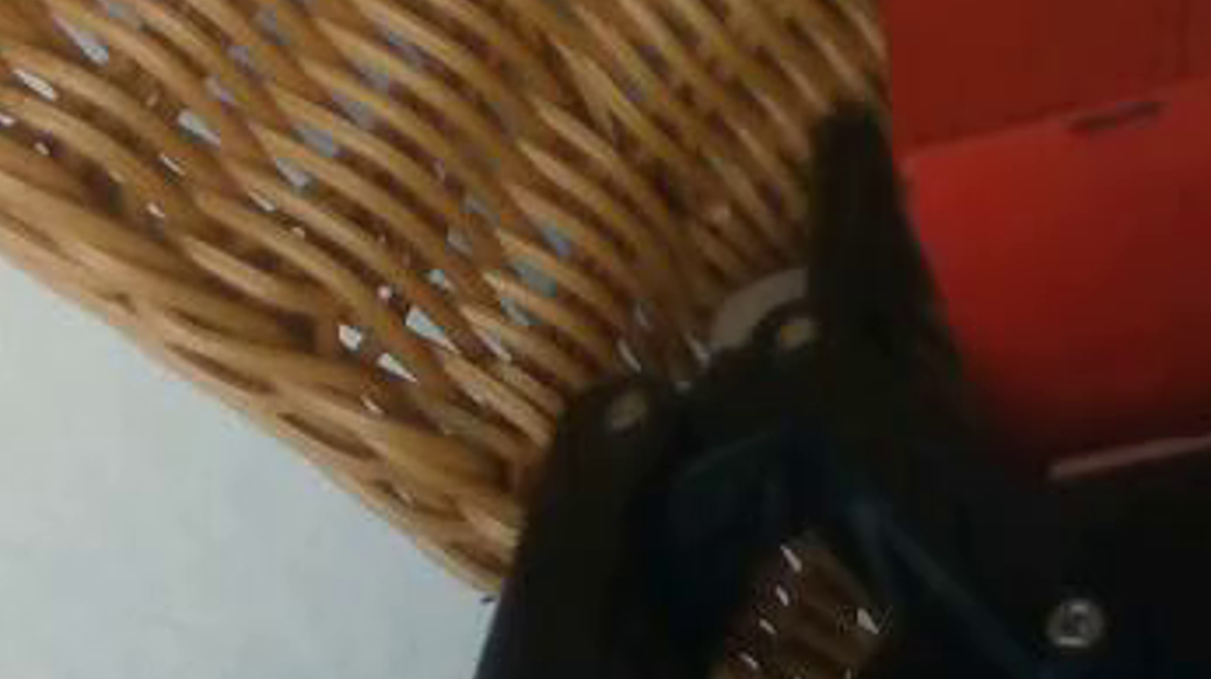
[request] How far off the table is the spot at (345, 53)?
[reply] 2.6cm
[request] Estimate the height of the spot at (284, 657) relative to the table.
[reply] 0.0cm
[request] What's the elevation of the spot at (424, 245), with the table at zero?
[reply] 4.1cm
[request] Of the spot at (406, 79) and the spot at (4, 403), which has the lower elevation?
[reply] the spot at (4, 403)
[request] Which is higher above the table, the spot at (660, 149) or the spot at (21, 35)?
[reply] the spot at (21, 35)
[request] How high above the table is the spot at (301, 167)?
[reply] 4.0cm
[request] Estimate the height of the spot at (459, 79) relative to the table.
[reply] 2.1cm
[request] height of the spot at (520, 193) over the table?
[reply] 2.8cm
